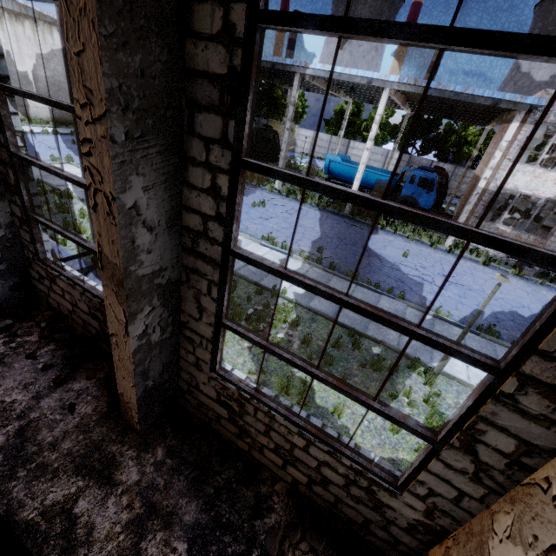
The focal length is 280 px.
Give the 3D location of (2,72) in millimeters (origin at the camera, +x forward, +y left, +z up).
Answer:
(4230, 4197, 3127)

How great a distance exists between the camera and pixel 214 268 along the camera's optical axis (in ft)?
10.9

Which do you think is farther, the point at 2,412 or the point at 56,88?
the point at 56,88

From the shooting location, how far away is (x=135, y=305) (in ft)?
10.4

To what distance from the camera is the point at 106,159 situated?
7.63ft

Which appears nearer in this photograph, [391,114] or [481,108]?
[481,108]

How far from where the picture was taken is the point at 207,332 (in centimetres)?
387

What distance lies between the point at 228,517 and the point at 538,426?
3.88m

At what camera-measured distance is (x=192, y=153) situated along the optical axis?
9.39 ft

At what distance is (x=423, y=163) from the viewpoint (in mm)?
39094

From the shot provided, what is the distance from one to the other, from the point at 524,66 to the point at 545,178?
98.8 metres

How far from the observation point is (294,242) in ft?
45.1

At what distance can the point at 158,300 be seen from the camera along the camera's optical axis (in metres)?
3.48

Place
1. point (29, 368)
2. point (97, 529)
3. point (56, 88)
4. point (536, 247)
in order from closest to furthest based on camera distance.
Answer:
point (536, 247), point (97, 529), point (29, 368), point (56, 88)

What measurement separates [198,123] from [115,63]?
2.56ft

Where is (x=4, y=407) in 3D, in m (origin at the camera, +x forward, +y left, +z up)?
(4.43, 4.35, -2.07)

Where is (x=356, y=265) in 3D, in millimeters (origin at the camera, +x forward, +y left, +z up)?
(12906, -3650, 585)

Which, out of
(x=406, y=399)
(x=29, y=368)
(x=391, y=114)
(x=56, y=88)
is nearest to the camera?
(x=29, y=368)

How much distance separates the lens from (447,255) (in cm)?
1661

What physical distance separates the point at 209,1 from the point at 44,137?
2803 centimetres

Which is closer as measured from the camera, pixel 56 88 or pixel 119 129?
pixel 119 129

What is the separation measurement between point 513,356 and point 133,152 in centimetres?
356

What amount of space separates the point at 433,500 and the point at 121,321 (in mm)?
4057
